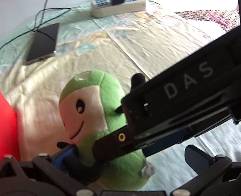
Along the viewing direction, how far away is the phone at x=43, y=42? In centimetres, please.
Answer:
35.3 centimetres
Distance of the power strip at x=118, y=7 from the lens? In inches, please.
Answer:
16.3 inches
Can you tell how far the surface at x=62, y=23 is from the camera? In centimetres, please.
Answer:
42.8 centimetres
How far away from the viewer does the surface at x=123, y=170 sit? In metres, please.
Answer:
0.117 metres
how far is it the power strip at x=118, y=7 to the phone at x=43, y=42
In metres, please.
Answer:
0.221 metres
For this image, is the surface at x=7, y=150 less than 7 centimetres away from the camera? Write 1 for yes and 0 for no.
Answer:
0
